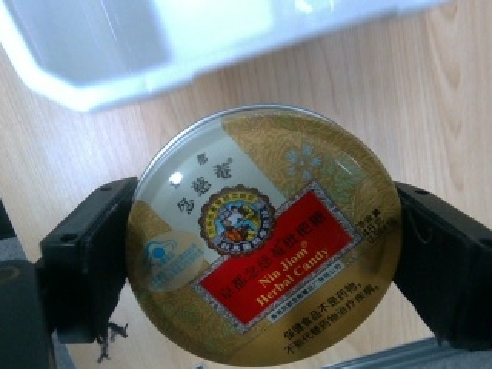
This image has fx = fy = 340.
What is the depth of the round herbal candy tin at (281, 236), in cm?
8.4
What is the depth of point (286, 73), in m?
0.238
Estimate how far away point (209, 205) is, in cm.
7.7
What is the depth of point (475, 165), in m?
0.273
